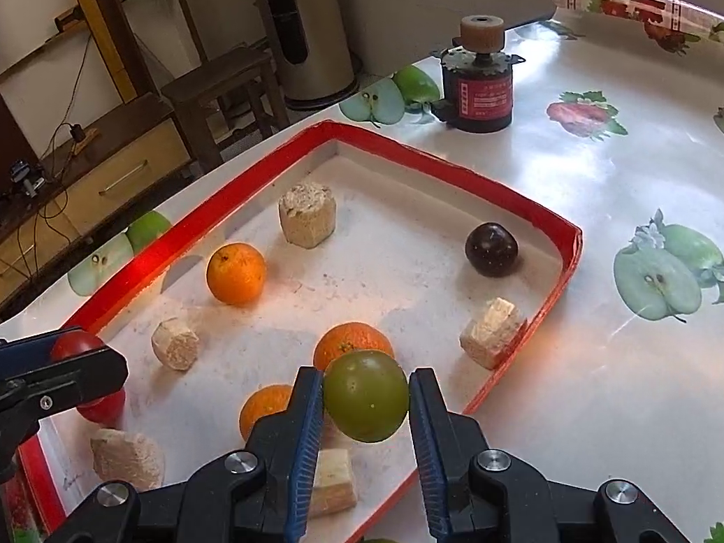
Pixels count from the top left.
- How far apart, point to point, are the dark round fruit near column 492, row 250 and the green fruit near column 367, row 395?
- 12.8 cm
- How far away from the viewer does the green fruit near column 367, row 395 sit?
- 11.7 cm
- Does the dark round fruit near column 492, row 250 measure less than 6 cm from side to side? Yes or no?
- yes
